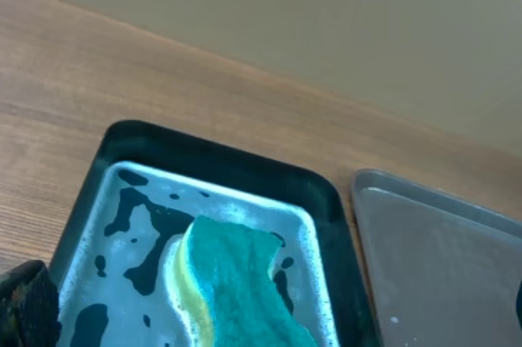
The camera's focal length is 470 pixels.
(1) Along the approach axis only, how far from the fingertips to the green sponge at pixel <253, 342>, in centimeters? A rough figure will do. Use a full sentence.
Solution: The approach-axis offset between the TCP and the green sponge at pixel <253, 342> is 10 centimeters.
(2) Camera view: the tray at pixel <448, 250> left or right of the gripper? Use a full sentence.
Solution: To grasp the tray at pixel <448, 250>, the jaws have to slide right.
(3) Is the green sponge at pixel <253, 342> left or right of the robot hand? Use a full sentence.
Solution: The side of the gripper that the green sponge at pixel <253, 342> is on is the left.
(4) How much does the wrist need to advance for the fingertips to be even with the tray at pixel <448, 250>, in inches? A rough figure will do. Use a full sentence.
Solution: Counting only the direction the gripper points, the tray at pixel <448, 250> is ahead of the jaw tips by 11 inches.
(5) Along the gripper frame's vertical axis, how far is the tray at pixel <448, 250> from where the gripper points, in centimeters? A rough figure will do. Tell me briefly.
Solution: Shift 24 centimeters down.
